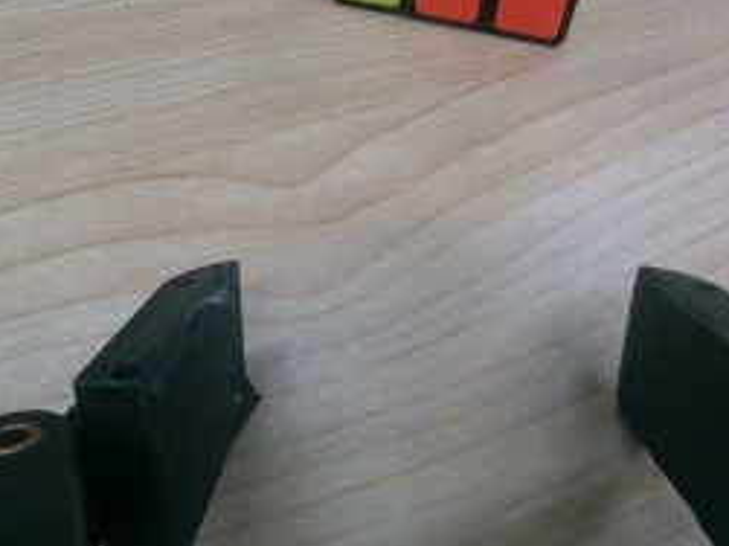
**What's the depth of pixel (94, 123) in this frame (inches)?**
It's roughly 5.3 in from the lens.

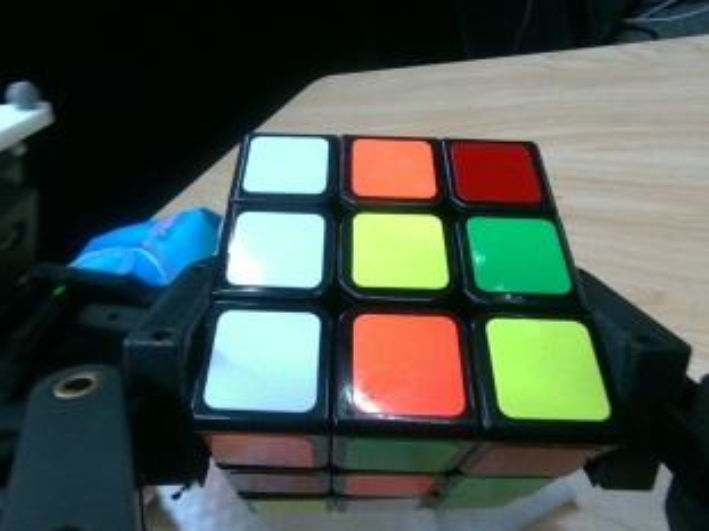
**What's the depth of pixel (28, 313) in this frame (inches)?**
It's roughly 5.2 in from the lens.

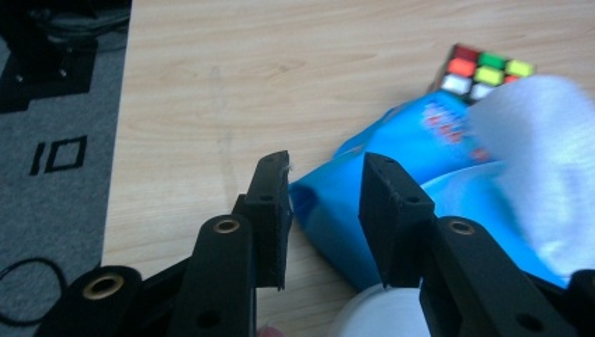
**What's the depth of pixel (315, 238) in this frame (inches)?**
It's roughly 7.0 in from the lens.

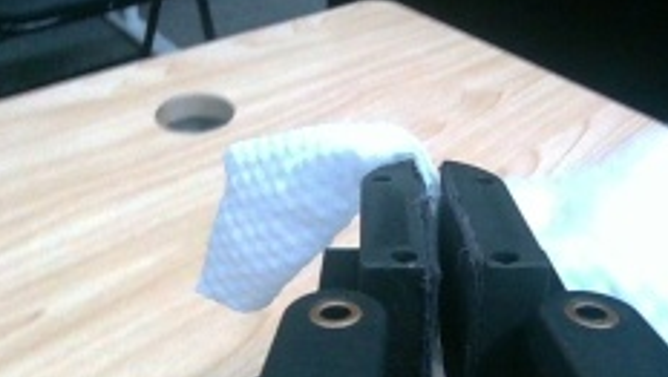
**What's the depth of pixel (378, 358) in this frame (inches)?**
It's roughly 2.5 in from the lens.

